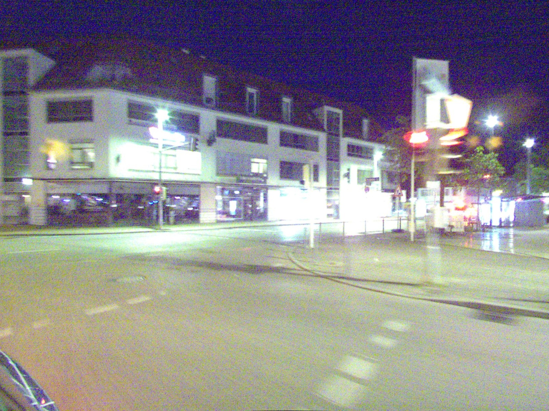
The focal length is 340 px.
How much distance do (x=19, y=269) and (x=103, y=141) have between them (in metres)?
19.0

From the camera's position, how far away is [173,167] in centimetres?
2950

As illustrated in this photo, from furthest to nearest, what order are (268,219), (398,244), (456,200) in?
1. (456,200)
2. (268,219)
3. (398,244)

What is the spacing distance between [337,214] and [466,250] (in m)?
32.0

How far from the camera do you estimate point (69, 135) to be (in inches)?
1061

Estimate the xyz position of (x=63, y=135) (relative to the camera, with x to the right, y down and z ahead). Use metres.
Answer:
(-16.08, -5.25, 27.02)

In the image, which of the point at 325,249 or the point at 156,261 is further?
the point at 325,249

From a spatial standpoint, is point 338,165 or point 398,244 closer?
point 398,244

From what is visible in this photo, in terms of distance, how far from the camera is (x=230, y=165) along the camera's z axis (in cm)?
3301

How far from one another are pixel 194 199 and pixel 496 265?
29064 millimetres

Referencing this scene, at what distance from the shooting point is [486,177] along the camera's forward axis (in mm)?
21298

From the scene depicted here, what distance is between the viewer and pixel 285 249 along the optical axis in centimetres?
1379

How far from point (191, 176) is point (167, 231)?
21.6 feet

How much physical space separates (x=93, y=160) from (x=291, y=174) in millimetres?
19320

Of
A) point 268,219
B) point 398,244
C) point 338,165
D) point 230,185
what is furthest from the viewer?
point 338,165

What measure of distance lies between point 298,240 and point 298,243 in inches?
64.5

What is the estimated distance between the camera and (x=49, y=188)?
27.1 m

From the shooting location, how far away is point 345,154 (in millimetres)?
43605

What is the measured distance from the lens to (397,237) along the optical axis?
17.5 meters

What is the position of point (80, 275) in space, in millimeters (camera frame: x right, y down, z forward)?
(-4806, 1689, 8742)

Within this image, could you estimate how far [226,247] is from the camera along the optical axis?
566 inches

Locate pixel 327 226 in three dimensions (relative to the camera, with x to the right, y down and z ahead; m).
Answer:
(5.25, 2.00, 33.28)
